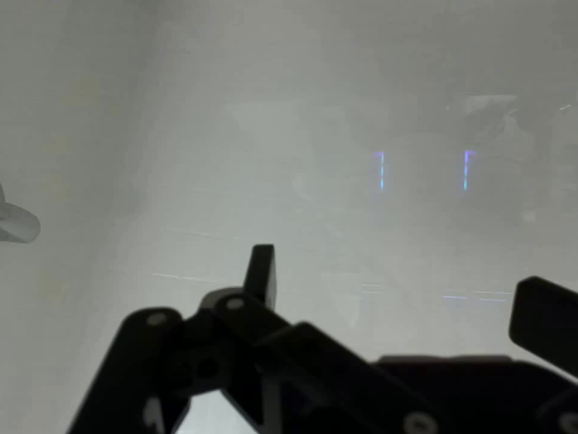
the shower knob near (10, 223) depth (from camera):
25.8 inches
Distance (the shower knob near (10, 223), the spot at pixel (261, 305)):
26.2 inches
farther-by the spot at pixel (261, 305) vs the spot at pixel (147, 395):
1.2 inches
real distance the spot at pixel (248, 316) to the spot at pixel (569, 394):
2.7 inches
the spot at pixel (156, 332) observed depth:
4.1 inches
